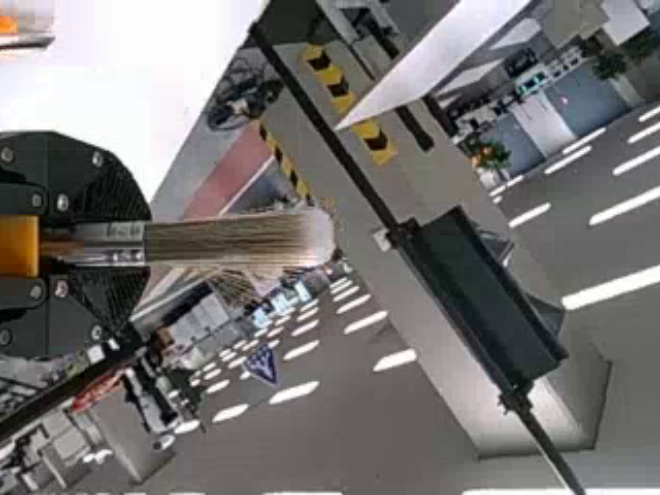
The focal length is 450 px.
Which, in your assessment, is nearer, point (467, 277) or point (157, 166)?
point (157, 166)

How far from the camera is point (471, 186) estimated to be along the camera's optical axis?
2.928m

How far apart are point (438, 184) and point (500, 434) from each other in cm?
155.5

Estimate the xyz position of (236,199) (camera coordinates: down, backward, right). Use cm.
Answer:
(-57.0, -518.1, -110.6)

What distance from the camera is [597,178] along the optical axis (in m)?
8.363

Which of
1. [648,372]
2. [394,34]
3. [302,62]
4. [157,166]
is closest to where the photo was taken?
[157,166]

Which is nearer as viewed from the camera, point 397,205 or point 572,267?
point 397,205

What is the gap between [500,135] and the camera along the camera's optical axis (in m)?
13.102

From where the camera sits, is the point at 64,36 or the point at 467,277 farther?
the point at 467,277

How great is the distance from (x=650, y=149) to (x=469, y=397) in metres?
7.137

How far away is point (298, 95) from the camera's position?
5.846 ft

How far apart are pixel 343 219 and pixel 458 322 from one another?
1.270 metres

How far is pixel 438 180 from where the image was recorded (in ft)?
9.059

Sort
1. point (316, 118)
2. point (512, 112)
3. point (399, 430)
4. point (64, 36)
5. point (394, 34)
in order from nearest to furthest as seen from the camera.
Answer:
point (64, 36)
point (394, 34)
point (316, 118)
point (399, 430)
point (512, 112)

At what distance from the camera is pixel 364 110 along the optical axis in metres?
1.334

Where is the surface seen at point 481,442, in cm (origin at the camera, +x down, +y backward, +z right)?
(121.9, -287.5, 93.9)

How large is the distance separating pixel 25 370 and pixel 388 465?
3.380 meters

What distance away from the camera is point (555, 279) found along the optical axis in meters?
5.087

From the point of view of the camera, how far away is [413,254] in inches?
69.05

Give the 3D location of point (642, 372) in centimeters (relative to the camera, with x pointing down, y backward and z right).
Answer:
(75.2, -284.4, 186.9)

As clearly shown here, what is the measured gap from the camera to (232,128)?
2.806m

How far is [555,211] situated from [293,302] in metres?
5.690

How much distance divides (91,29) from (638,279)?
4.515m
